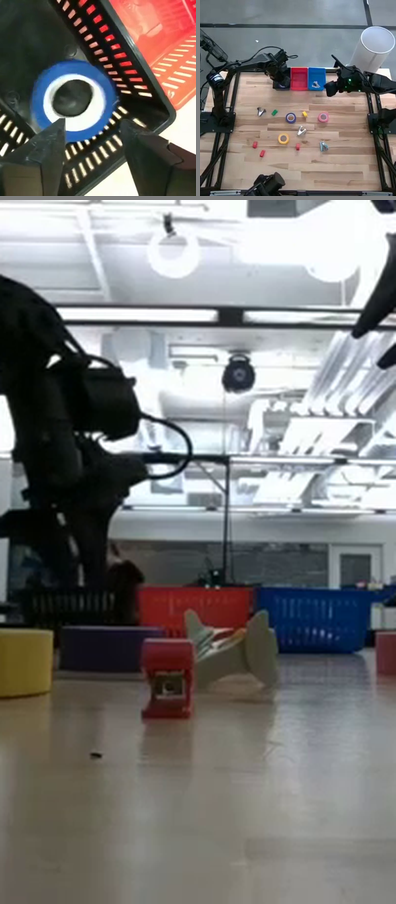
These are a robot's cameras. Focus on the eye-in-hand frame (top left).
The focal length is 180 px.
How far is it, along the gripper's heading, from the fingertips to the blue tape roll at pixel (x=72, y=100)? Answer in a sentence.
The along-axis distance from the fingertips to the blue tape roll at pixel (x=72, y=100) works out to 4 centimeters.
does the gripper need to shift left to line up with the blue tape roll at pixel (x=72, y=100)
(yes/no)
Yes.
